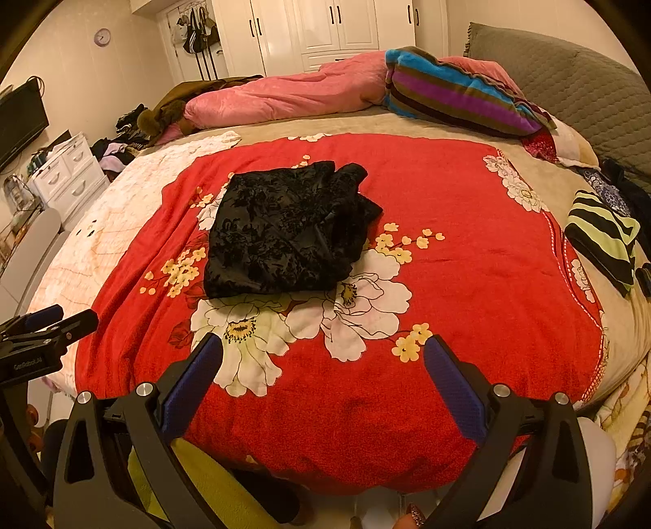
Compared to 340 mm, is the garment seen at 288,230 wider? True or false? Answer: False.
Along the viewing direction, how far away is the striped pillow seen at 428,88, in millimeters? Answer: In camera coordinates, the striped pillow seen at 428,88 has a depth of 559 mm.
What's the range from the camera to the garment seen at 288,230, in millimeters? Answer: The depth of the garment seen at 288,230 is 287 mm.
